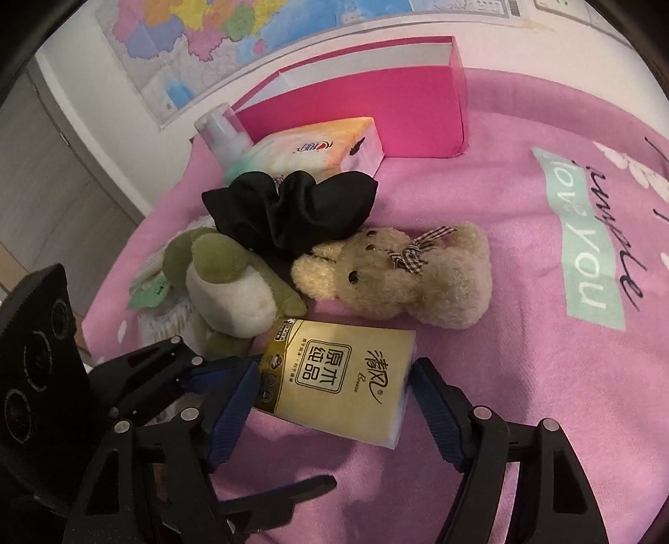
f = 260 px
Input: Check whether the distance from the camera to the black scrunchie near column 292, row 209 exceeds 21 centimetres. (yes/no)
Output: no
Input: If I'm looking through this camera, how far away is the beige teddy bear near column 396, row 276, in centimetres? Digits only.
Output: 10.8
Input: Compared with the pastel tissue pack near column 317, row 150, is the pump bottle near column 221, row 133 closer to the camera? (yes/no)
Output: no
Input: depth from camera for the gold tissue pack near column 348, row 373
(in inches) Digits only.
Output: 4.3
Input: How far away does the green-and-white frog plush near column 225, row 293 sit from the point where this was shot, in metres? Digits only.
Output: 0.129
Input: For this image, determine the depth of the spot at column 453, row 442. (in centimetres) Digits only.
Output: 6.5
